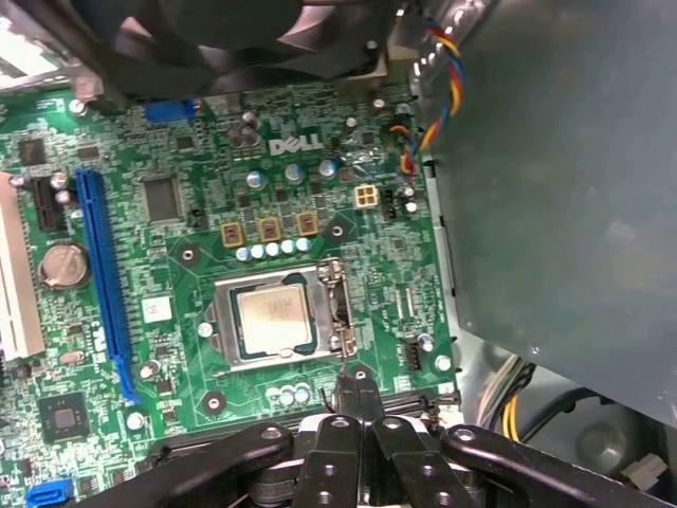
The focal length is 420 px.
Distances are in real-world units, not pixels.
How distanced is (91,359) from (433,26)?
209 millimetres

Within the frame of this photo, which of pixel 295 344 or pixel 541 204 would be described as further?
pixel 295 344

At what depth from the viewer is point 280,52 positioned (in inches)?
6.00

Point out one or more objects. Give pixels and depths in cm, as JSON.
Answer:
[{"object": "fan", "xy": [244, 43], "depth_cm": 12.6}, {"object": "coin battery", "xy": [62, 266], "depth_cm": 19.7}, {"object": "cpu", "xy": [273, 321], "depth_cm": 20.5}, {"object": "green motherboard", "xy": [170, 255], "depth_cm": 20.7}]

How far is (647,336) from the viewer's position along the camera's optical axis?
0.099m

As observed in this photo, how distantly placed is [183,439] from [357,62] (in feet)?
0.618

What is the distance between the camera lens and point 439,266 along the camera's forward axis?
0.718 ft

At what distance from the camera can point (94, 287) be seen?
0.669ft

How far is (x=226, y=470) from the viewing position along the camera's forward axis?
0.091 meters

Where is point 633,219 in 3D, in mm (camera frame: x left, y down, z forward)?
(-70, -10, 98)

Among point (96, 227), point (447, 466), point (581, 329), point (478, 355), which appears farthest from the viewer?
point (478, 355)

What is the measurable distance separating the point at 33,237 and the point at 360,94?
17.5 centimetres

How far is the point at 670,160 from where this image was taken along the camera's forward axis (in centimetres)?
8.6

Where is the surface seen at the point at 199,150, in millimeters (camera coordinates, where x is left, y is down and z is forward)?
(68, -55, 208)

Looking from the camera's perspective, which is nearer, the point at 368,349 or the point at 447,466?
the point at 447,466

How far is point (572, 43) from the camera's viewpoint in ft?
0.354

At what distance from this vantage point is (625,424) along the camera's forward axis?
0.239 metres

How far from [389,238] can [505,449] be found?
0.431 ft
